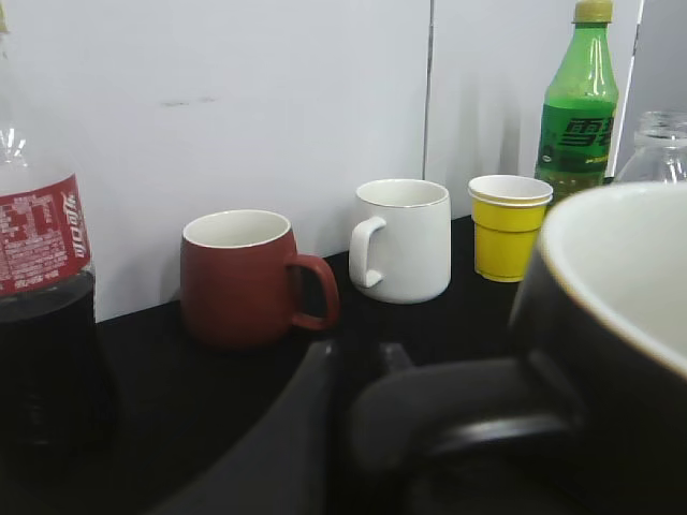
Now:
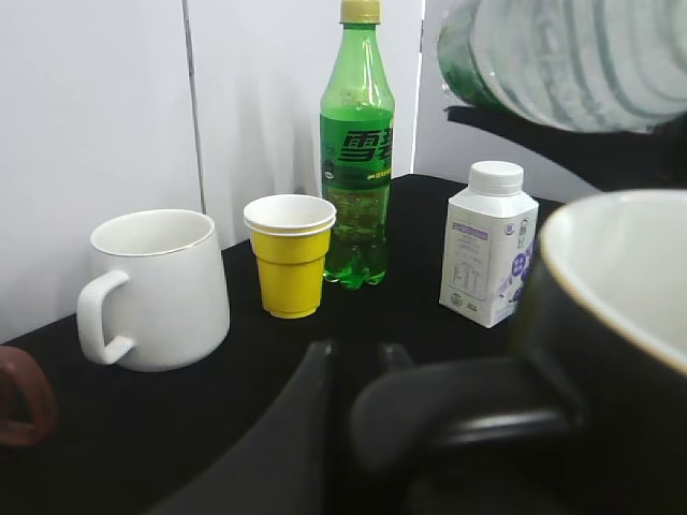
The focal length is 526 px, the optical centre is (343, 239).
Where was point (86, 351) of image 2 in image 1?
[352, 275]
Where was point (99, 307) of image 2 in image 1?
[366, 241]
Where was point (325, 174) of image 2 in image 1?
[543, 157]
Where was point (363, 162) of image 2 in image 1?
[583, 147]
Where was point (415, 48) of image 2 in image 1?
[630, 51]
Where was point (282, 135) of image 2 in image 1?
[494, 127]
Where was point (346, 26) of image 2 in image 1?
[577, 25]
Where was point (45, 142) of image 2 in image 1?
[324, 121]
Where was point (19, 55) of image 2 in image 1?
[317, 54]
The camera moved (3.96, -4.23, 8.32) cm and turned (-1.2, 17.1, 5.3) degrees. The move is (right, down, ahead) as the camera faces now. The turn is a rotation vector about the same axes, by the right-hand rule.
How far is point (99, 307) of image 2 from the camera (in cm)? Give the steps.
Same point in image 1: (366, 241)
Lens distortion: small
With the camera's turn undone = (366, 241) rotated by (1.2, -17.1, -5.3) degrees = (206, 235)
Shift in x = 206 − 99 = 107 px
Pixels from centre = 206 − 343 = -137 px
Depth = (focal length × move right − pixels from centre × move ahead) / shift = (526 × 3.96 − (-137) × 8.32) / 107 = (2082.96 − (-1139.84)) / 107 = 3222.8 / 107 = 30.1 cm
